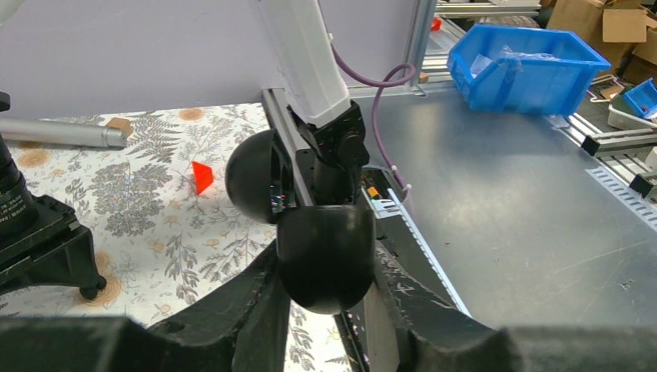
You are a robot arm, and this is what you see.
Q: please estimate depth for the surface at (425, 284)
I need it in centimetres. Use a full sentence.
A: The depth of the surface at (425, 284) is 48.4cm.
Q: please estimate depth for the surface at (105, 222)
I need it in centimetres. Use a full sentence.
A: The depth of the surface at (105, 222) is 52.8cm.
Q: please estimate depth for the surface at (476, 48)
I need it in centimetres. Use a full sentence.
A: The depth of the surface at (476, 48) is 86.2cm.
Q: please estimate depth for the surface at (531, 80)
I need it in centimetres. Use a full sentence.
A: The depth of the surface at (531, 80) is 76.2cm.
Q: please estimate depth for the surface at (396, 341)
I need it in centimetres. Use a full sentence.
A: The depth of the surface at (396, 341) is 7.0cm.
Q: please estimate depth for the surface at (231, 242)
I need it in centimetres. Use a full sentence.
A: The depth of the surface at (231, 242) is 51.8cm.
